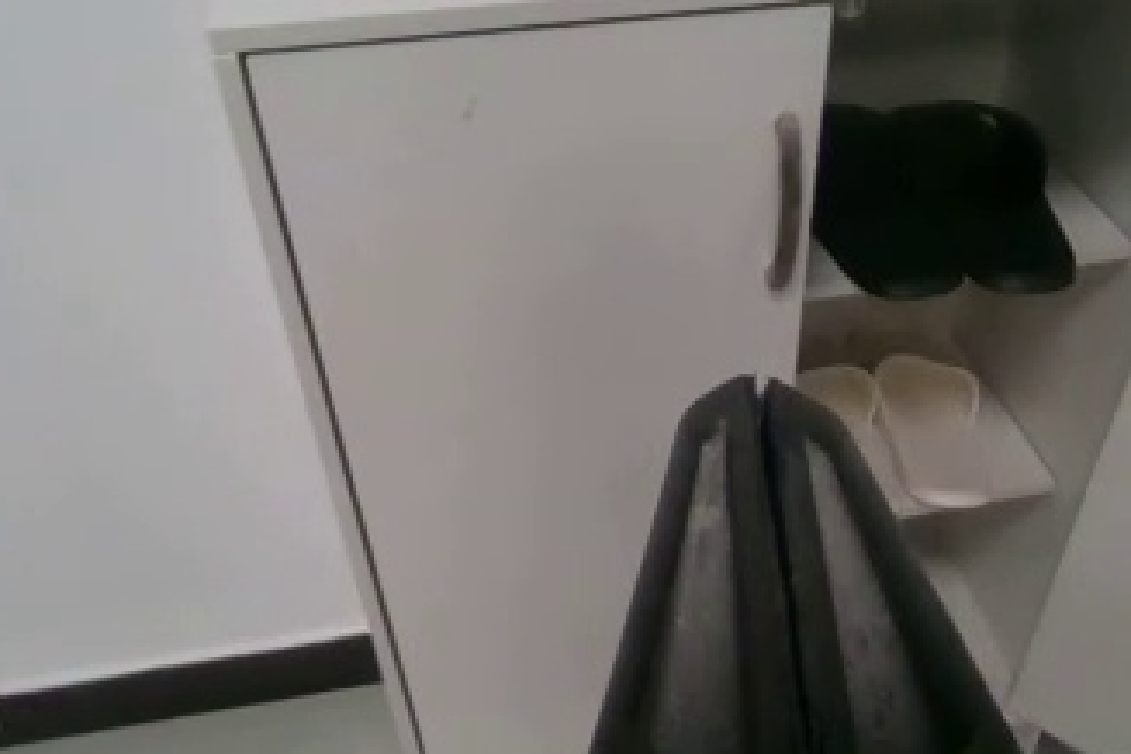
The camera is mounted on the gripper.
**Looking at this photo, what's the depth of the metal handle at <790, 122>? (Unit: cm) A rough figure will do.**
It's roughly 56 centimetres from the lens.

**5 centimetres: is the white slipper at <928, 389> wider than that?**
yes

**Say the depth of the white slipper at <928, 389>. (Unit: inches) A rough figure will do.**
The depth is 39 inches.

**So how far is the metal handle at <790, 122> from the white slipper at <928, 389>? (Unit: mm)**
I get 468 millimetres.

